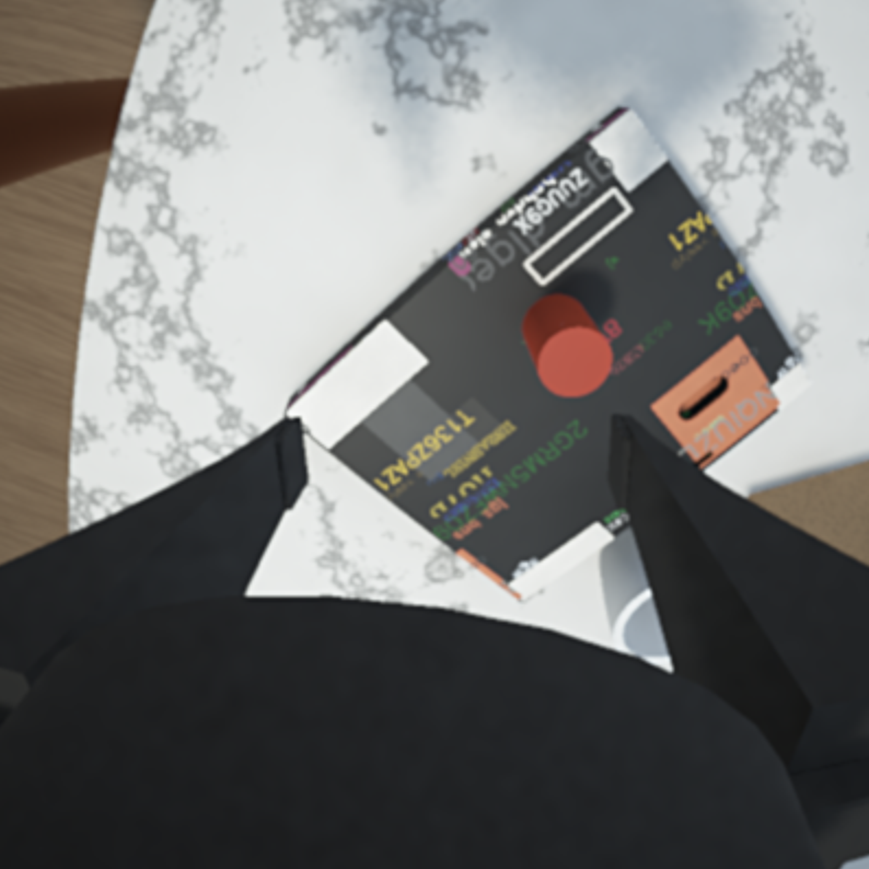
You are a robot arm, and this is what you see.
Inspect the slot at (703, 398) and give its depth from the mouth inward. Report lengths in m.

0.010

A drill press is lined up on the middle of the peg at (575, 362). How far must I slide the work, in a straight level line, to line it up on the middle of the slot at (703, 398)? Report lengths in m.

0.085

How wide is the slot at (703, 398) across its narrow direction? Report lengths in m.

0.012

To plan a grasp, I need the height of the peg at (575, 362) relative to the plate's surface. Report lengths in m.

0.037

